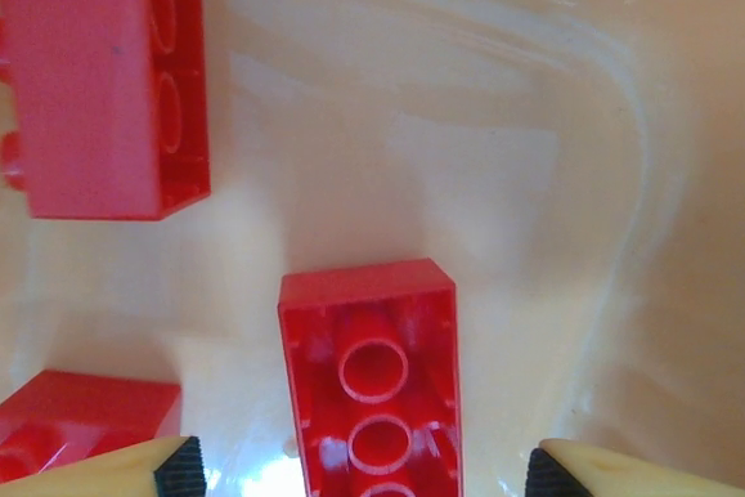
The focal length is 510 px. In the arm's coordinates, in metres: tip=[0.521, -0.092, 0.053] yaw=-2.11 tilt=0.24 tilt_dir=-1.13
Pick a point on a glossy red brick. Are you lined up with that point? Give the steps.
Glossy red brick: pixel (63, 420)
Going straight down, the gripper lands at: (362, 449)
Error right in the picture ≈ -0.057 m
Error up in the picture ≈ 0.008 m
Picture right, in the arm's axes = (cos(yaw), sin(yaw)) = (cos(-2.11), sin(-2.11)) = (-0.513, -0.858)
Picture up, in the arm's axes = (-sin(yaw), cos(yaw)) = (0.858, -0.513)
Move = error right × picture right + error up × picture up = -0.057 × (-0.513, -0.858) + 0.008 × (0.858, -0.513) = (0.036, 0.045) m
Target = tip + move = (0.521, -0.092) + (0.036, 0.045) = (0.557, -0.047) m
Distance to move = √(0.036² + 0.045²) = 0.058 m
Lined up (within 0.02 m)? 0.058 ≥ 0.02, so no
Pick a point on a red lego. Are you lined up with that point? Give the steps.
Red lego: pixel (369, 331)
Going straight down, the gripper lands at: (362, 449)
Error right in the picture ≈ 0.002 m
Error up in the picture ≈ 0.024 m
Picture right, in the arm's axes = (cos(yaw), sin(yaw)) = (cos(-2.11), sin(-2.11)) = (-0.513, -0.858)
Picture up, in the arm's axes = (-sin(yaw), cos(yaw)) = (0.858, -0.513)
Move = error right × picture right + error up × picture up = 0.002 × (-0.513, -0.858) + 0.024 × (0.858, -0.513) = (0.020, -0.014) m
Target = tip + move = (0.521, -0.092) + (0.020, -0.014) = (0.541, -0.106) m
Distance to move = √(0.020² + (-0.014)²) = 0.024 m
Lined up (within 0.02 m)? 0.024 ≥ 0.02, so no
